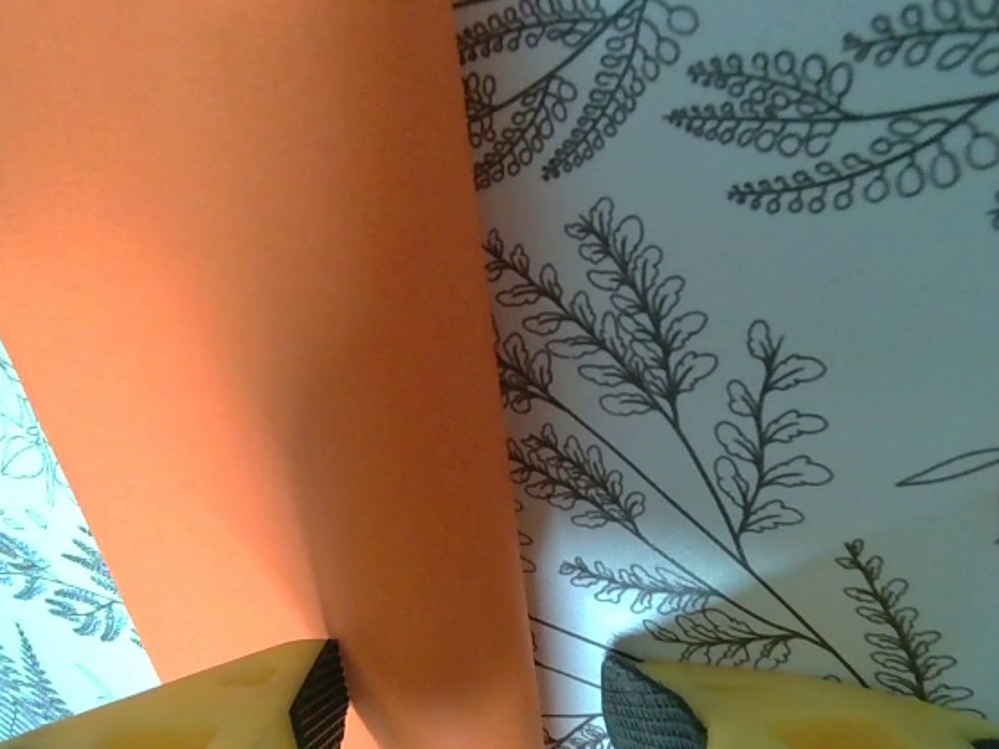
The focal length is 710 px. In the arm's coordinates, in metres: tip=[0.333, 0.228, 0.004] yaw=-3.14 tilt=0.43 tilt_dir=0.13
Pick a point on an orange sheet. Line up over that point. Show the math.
Orange sheet: at (198, 173)
Spot straight below the gripper: (498, 667)
Error right in the picture: about -0.034 m
Error up in the picture: about 0.062 m
Picture right, in the arm's axes = (cos(yaw), sin(yaw)) = (cos(-3.14), sin(-3.14)) = (-1.000, -0.002)
Picture up, in the arm's axes = (-sin(yaw), cos(yaw)) = (0.002, -1.000)
Move = error right * picture right + error up * picture up = -0.034 * (-1.000, -0.002) + 0.062 * (0.002, -1.000) = (0.034, -0.062) m
Target = tip + move = (0.333, 0.228) + (0.034, -0.062) = (0.367, 0.166) m
Distance to move = sqrt(0.034^2 + (-0.062)^2) = 0.071 m
Already lined up (within 0.02 m)? 0.071 >= 0.02, so no
